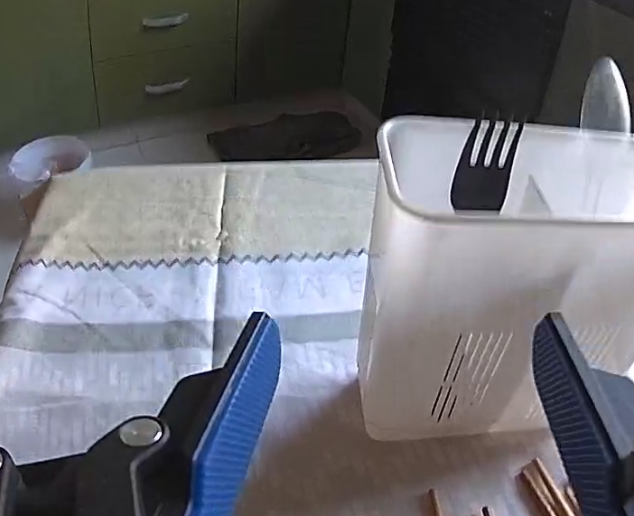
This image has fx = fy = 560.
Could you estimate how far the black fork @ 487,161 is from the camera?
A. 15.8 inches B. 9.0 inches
B
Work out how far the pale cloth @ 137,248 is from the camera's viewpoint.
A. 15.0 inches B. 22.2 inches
A
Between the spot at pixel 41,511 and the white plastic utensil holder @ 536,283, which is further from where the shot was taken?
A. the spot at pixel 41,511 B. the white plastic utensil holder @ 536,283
B
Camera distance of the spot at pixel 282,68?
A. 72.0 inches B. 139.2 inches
A
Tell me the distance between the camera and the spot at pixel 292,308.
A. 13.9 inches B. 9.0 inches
A
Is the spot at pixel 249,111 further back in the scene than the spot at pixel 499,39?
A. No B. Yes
B
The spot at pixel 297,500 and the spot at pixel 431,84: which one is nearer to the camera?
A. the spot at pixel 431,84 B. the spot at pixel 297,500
B
